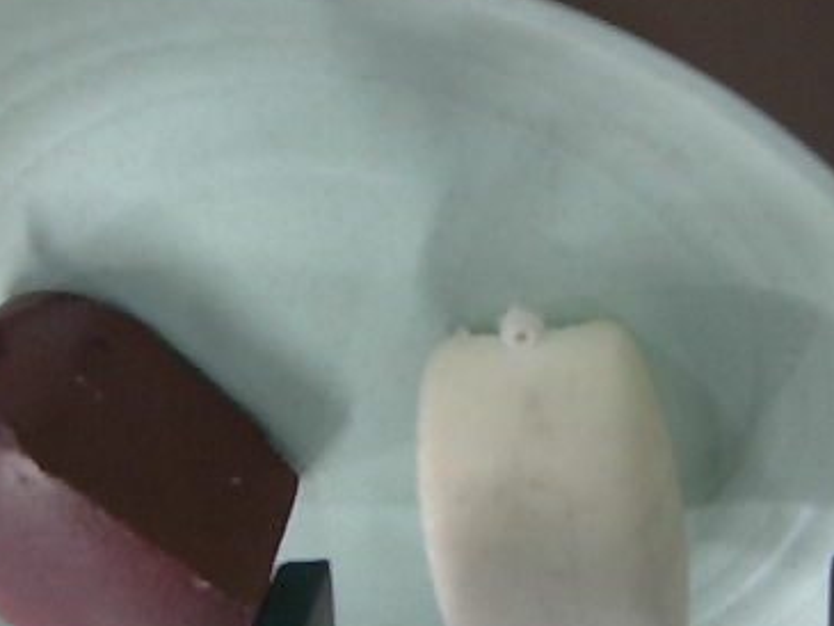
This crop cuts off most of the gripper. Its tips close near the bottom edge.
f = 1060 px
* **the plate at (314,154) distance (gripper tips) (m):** 0.079
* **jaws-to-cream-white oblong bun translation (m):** left by 0.005, up by 0.025, back by 0.010
